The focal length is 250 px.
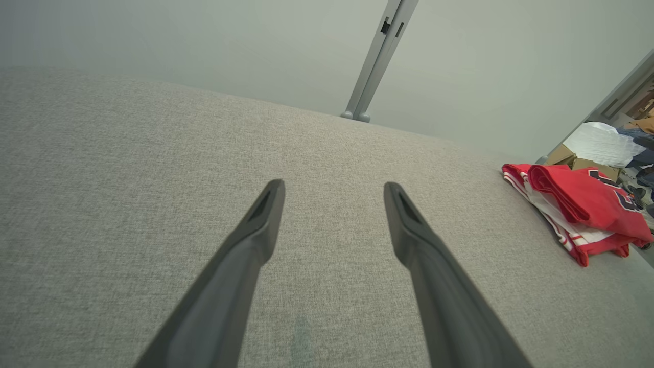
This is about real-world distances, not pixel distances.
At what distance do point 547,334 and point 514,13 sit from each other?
73.3 cm

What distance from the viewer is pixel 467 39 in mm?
634

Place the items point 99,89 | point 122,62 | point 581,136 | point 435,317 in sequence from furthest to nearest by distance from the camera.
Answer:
1. point 581,136
2. point 122,62
3. point 99,89
4. point 435,317

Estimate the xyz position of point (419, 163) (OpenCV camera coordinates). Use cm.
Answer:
(13.0, -2.4, 35.2)

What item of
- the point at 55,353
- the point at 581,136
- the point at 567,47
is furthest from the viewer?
the point at 581,136

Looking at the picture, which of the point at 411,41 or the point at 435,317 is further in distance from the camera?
the point at 411,41

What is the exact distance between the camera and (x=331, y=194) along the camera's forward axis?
0.813 feet

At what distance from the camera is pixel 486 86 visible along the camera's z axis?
74.2 cm

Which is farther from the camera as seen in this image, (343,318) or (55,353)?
(343,318)

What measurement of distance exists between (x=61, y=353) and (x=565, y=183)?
521 millimetres

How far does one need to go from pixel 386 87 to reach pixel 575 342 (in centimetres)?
62.8

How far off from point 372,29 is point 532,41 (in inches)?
18.32

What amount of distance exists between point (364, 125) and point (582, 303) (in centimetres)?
33.5

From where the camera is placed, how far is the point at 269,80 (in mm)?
616

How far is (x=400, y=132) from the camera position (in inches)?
16.02

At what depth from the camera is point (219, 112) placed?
0.974ft

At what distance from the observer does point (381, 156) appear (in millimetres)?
333

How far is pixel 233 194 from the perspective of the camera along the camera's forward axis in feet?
0.695

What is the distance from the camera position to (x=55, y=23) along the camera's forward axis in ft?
1.429

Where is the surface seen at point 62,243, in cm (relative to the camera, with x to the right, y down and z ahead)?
(-16.1, 3.8, 14.6)

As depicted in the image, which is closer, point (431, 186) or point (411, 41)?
point (431, 186)

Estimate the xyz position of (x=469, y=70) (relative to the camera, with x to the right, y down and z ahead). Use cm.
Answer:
(40.4, -31.1, 69.9)

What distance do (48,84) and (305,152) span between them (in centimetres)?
27.7
